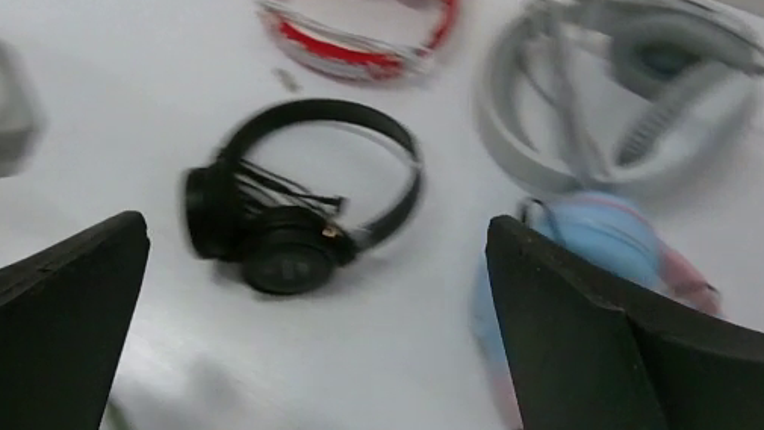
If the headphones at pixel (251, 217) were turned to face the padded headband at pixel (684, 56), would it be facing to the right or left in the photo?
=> Right
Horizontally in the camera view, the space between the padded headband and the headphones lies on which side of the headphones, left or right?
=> Right
